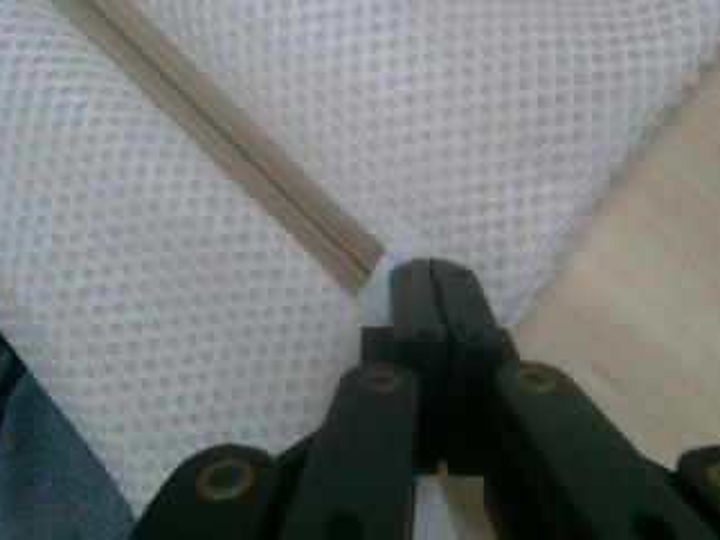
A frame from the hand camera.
1. quick q: the spot at (x=284, y=95) under 25 centimetres from the cam?
yep
2. Depth reading at the spot at (x=70, y=82)? Answer in a sentence.
Looking through the camera, the spot at (x=70, y=82) is about 11.4 centimetres away.
3. Give an estimate of the distance between the spot at (x=25, y=133) and the spot at (x=104, y=491). Answer in a sentence.
Measured in 3D, the distance from the spot at (x=25, y=133) to the spot at (x=104, y=491) is 12.7 centimetres.
4. Could you estimate how far the spot at (x=104, y=491) is from the camera? Answer in a sentence.
By my estimate, the spot at (x=104, y=491) is 17.2 centimetres from the camera.
5. What's the z-distance of the spot at (x=106, y=338) from the camera? Answer in a sentence.
The range from the camera to the spot at (x=106, y=338) is 9.7 centimetres.
